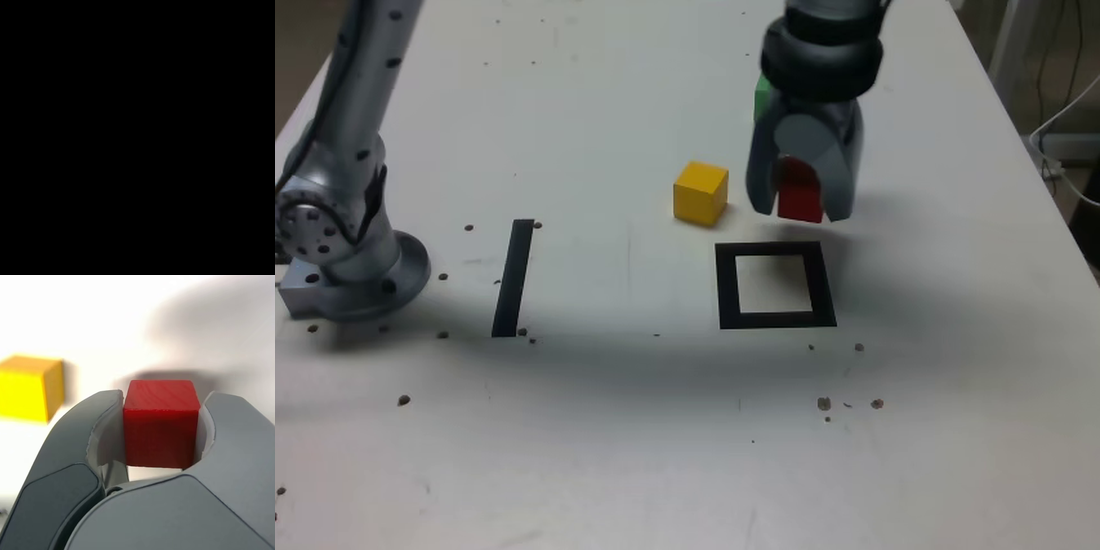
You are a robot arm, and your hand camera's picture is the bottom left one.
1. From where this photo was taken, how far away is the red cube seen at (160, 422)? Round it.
Around 11 cm.
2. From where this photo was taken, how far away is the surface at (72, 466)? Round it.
Around 7 cm.
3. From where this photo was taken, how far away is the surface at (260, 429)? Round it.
Around 8 cm.
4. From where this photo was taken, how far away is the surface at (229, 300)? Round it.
Around 15 cm.
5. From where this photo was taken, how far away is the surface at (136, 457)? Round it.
Around 12 cm.
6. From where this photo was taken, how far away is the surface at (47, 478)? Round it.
Around 7 cm.
